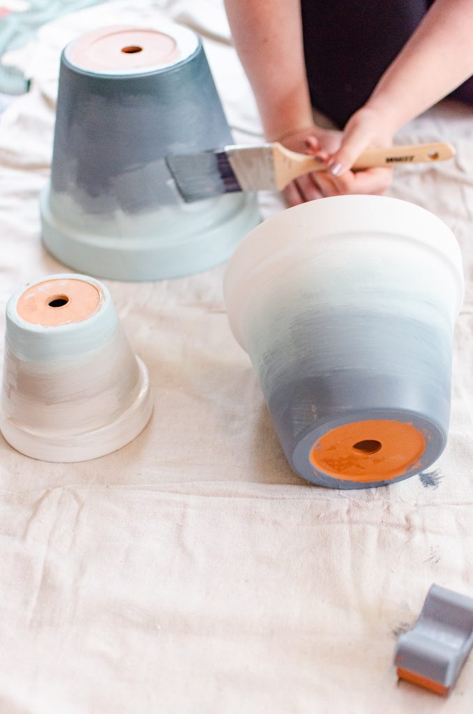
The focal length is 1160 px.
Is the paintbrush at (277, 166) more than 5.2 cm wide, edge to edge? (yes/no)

No.

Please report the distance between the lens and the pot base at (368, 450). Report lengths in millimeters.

888 mm.

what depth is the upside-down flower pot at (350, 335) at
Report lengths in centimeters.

84.7 cm.

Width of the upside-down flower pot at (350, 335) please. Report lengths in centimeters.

21.7 cm.

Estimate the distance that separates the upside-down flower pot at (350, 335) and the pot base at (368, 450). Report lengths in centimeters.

9.8 cm.

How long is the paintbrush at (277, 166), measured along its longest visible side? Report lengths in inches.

10.2 in.

